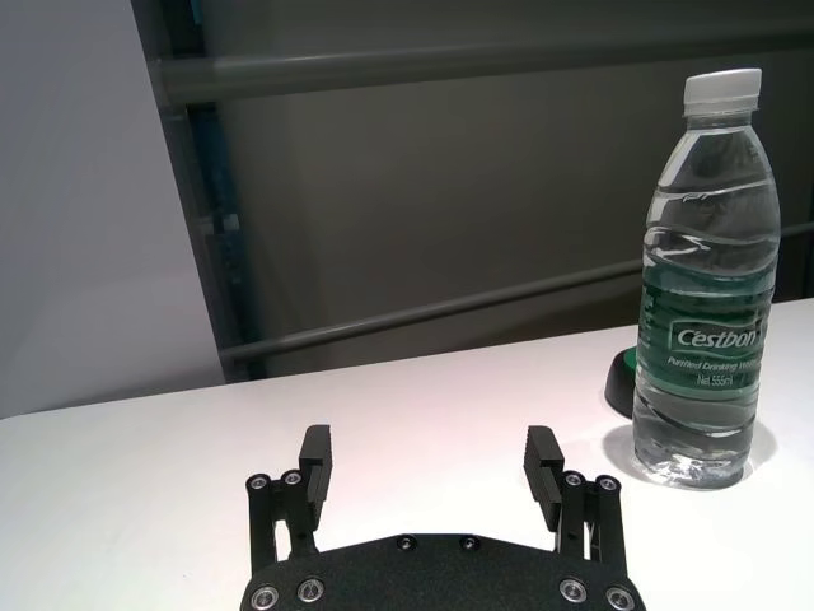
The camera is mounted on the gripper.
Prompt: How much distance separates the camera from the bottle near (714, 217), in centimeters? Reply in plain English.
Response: The bottle near (714, 217) appears at a camera distance of 25 cm.

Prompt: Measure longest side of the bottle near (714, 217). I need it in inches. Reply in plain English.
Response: End to end, the bottle near (714, 217) spans about 9 in.

